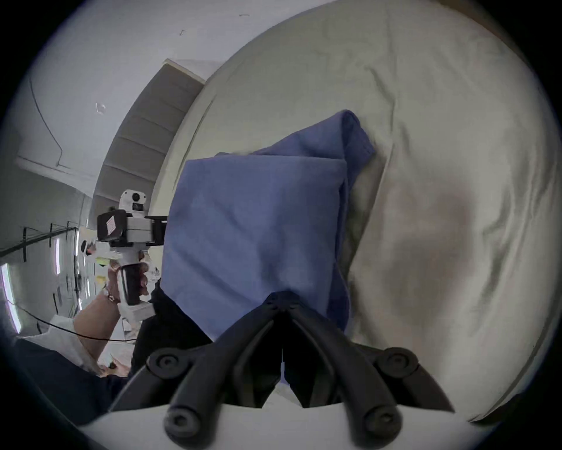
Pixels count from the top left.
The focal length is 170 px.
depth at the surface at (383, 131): 9.4 cm
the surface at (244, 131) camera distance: 20.9 cm
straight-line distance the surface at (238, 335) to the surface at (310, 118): 17.9 cm
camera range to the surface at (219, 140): 25.6 cm
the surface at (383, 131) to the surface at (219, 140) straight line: 25.7 cm
